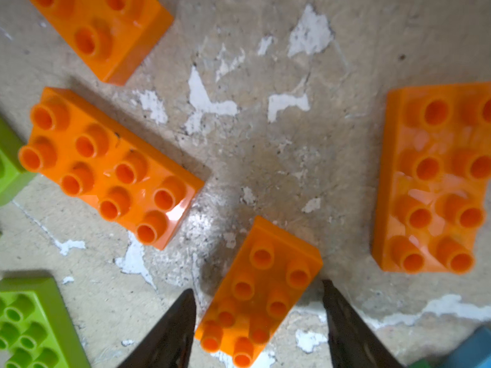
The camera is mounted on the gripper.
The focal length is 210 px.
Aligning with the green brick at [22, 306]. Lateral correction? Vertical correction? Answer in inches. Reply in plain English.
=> Jog 4.5 inches left and 0.3 inches down.
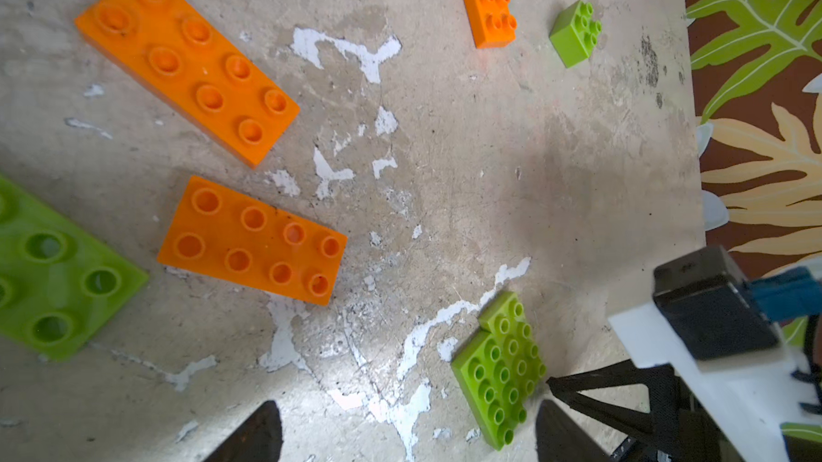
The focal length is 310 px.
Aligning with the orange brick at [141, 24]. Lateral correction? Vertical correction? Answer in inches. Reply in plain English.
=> Jog 3.6 inches left and 4.1 inches up.
